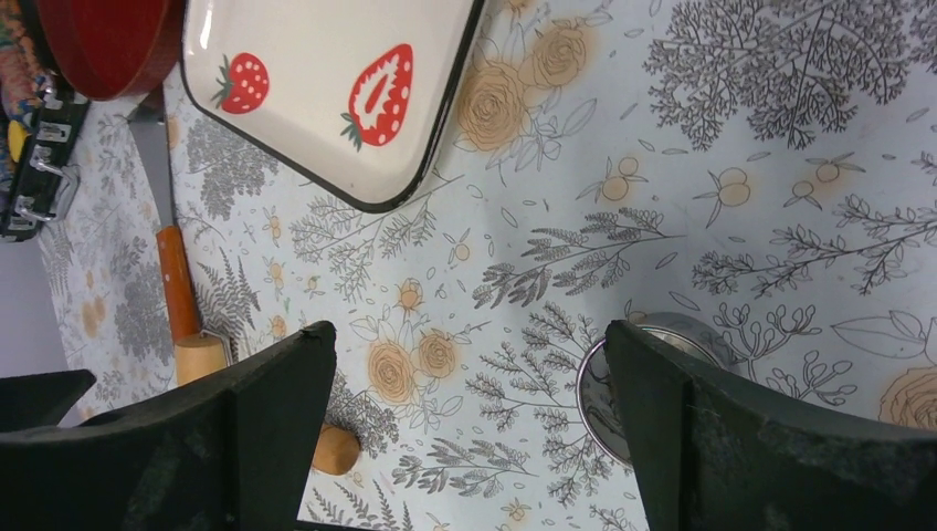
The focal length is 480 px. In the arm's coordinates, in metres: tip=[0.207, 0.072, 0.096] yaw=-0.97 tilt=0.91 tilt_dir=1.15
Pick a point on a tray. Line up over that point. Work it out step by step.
Tray: at (323, 76)
Going straight down, the gripper lands at: (583, 286)
Gap right in the image ~ -0.173 m
Gap up in the image ~ 0.120 m
Image right, in the arm's axes = (cos(yaw), sin(yaw)) = (cos(-0.97), sin(-0.97)) = (0.565, -0.825)
Image up, in the arm's axes = (-sin(yaw), cos(yaw)) = (0.825, 0.565)
Move = gap right * image right + gap up * image up = -0.173 * (0.565, -0.825) + 0.120 * (0.825, 0.565) = (0.001, 0.211) m
Target = tip + move = (0.207, 0.072) + (0.001, 0.211) = (0.208, 0.283) m
Distance to move = sqrt(0.001**2 + 0.211**2) = 0.211 m
Lined up before moving (within 0.02 m)? 0.211 >= 0.02, so no
